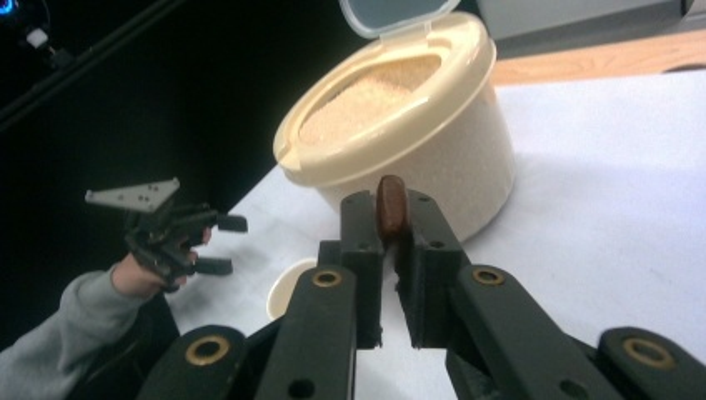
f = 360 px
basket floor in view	NO.
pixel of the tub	(400,125)
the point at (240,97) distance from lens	1254 millimetres.
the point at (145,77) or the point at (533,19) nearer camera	The point at (145,77).
